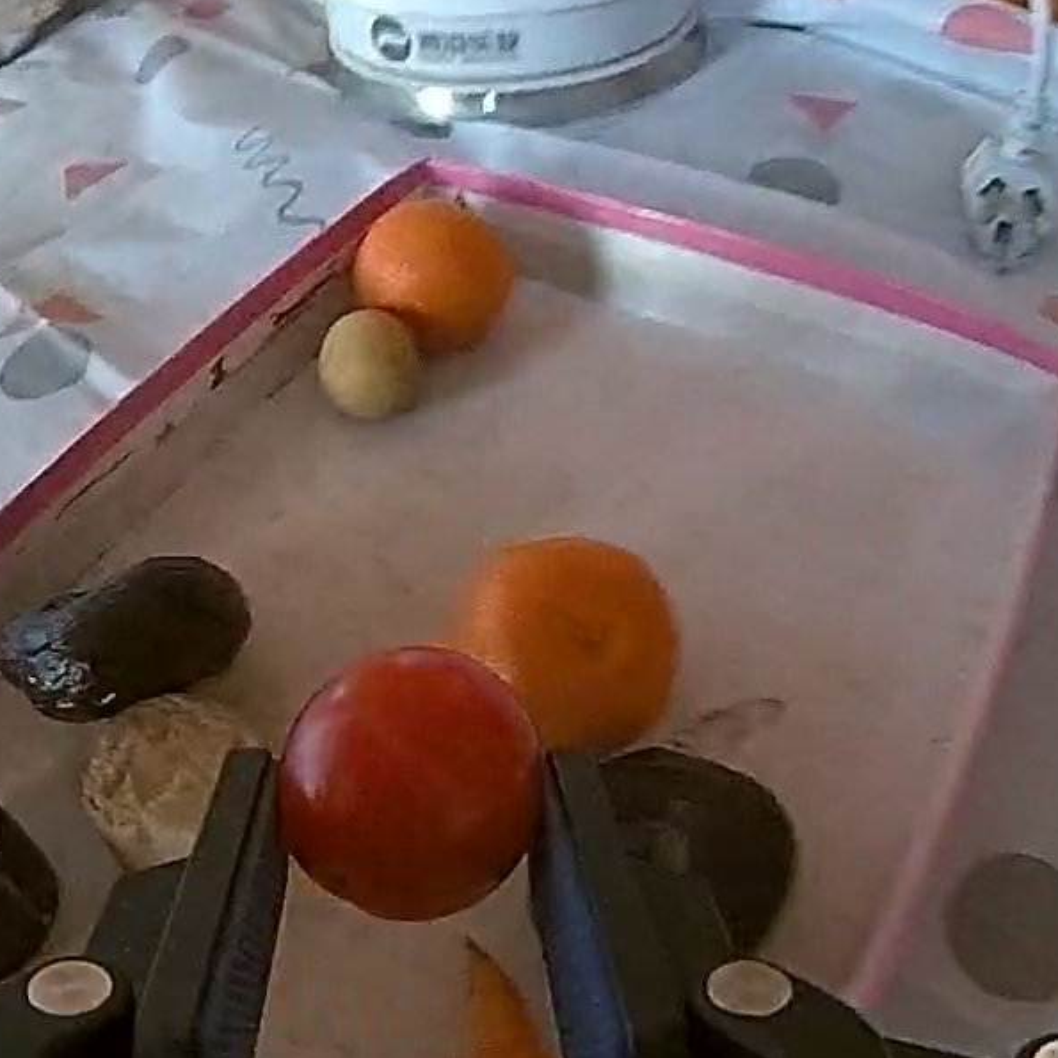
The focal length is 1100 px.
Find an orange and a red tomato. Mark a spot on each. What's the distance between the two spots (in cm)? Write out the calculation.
Orange: at (573, 639), depth: about 17.9 cm
Red tomato: at (413, 781), depth: about 10.8 cm
Gap across the image: about 2.8 cm
Depth gap = 17.9 - 10.8 = 7.1 cm
Total distance = sqrt(gap across the image^2 + depth gap^2) = sqrt(2.8^2 + 7.1^2) = 7.6 cm
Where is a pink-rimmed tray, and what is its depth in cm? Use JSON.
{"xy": [786, 265], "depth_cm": 25.0}
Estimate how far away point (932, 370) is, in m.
0.234
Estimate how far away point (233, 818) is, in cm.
10.5
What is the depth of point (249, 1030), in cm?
8.7
